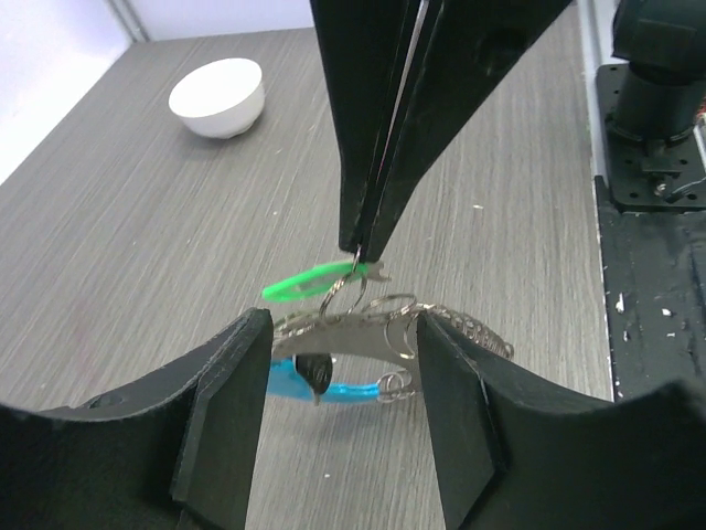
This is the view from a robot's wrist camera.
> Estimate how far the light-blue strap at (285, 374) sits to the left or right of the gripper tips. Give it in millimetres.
left: 27 mm
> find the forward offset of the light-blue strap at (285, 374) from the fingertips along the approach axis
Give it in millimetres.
6 mm
